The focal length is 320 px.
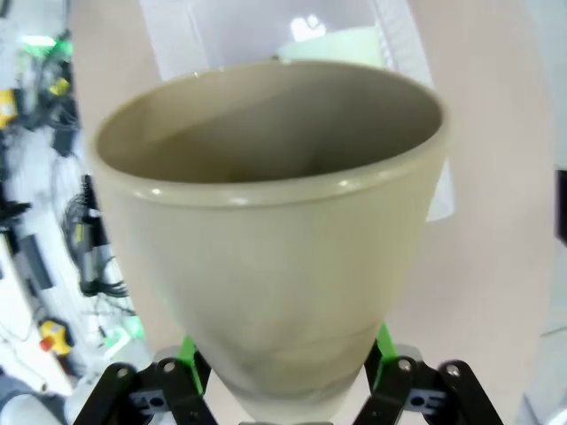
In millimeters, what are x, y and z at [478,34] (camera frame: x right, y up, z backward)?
(205, 201, -254)

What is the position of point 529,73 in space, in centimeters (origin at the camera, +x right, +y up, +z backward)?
(26.8, 16.6, -25.2)

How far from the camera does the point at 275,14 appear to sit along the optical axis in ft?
0.96

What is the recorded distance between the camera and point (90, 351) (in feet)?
2.07

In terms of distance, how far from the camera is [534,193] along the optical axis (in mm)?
289

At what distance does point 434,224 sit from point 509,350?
236 millimetres

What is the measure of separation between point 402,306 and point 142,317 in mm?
372

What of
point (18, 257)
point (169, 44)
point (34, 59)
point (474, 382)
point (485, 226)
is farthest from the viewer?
point (18, 257)

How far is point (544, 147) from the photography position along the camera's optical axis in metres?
0.27

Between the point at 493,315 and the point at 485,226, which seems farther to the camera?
the point at 493,315

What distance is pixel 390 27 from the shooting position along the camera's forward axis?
0.899 ft

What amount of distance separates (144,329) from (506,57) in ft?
1.99

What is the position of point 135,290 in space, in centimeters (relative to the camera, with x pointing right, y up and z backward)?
(-22.2, -9.8, -43.2)

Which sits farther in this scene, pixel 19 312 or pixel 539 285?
pixel 19 312

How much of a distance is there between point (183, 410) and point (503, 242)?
368 millimetres

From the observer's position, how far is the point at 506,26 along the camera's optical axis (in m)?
0.24

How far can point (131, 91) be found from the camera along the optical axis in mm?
346

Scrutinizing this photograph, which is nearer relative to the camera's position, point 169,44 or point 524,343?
point 169,44

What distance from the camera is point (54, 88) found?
0.49 meters

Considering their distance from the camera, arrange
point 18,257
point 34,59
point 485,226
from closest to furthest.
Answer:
1. point 485,226
2. point 34,59
3. point 18,257

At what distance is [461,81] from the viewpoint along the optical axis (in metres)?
0.28

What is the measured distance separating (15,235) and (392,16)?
3.163 ft

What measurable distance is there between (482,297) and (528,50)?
0.30 metres
